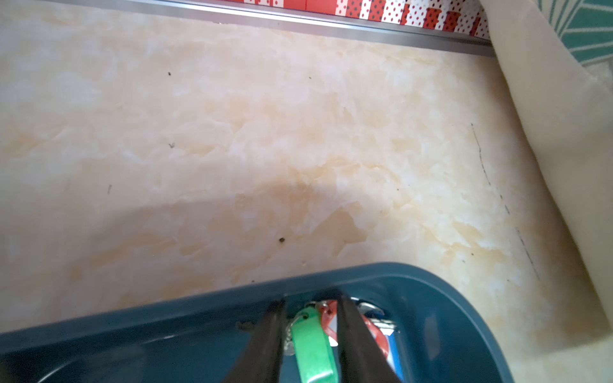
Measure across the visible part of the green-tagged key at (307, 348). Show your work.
True size ~ 2.0 cm
Opposite edges: (295, 351), (329, 343)
Apparent size = sqrt((329 - 295)**2 + (351 - 343)**2) = 35 px
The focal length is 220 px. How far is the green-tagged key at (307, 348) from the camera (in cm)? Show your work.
Depth = focal length * true size / apparent size = 220 * 2.0 / 35 = 12.6 cm
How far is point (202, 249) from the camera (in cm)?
14.4
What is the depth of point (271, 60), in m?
0.21
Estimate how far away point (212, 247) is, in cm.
14.5
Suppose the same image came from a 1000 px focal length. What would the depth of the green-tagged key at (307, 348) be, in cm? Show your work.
Depth = focal length * true size / apparent size = 1000 * 2.0 / 35 = 57.1 cm
